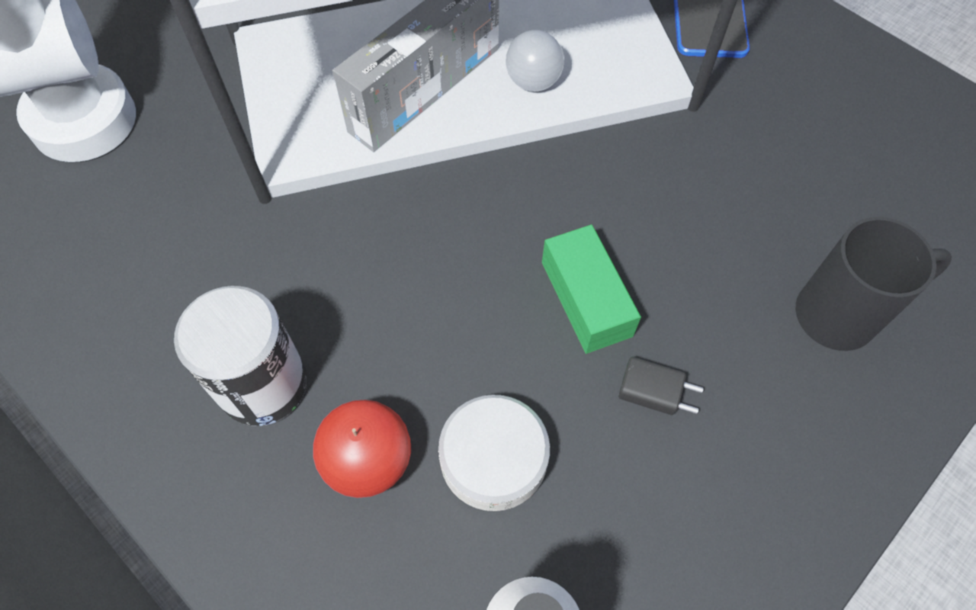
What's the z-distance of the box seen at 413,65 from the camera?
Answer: Somewhere near 70.9 cm.
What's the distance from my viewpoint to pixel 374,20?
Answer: Around 82.6 cm.
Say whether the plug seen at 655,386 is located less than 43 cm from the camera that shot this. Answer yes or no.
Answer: No
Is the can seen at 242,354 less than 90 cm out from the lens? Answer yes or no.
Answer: Yes
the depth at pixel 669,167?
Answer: Its depth is about 76.3 cm.
